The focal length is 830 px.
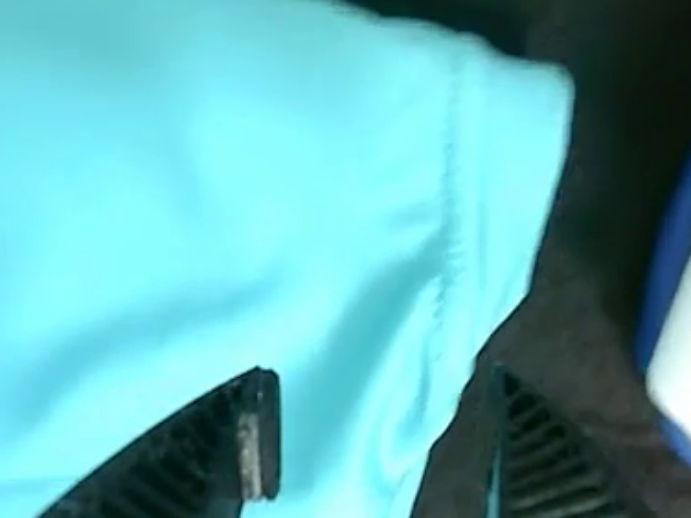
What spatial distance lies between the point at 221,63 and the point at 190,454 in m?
0.105

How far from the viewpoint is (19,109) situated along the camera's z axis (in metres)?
0.189

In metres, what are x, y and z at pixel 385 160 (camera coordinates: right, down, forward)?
(0.009, -0.022, 0.190)

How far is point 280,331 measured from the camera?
0.642 ft

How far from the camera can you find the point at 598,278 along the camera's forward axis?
205 millimetres

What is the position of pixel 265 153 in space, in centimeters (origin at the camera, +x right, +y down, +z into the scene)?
(-1.8, -2.4, 19.2)

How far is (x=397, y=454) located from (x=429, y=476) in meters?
0.020

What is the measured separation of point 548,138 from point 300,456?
96 mm

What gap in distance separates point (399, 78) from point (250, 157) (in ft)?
0.126

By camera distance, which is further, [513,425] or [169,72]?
[169,72]

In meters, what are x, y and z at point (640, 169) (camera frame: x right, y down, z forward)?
(0.070, -0.021, 0.199)

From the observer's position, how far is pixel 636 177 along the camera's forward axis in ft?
0.653

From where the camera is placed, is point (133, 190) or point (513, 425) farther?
point (133, 190)

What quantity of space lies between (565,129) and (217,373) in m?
0.099

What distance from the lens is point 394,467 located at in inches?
8.12

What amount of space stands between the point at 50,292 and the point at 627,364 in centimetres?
14.5

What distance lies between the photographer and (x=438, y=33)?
18.9cm

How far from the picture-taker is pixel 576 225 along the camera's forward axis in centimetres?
20.2

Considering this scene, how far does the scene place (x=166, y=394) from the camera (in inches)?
7.81

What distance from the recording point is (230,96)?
188 mm
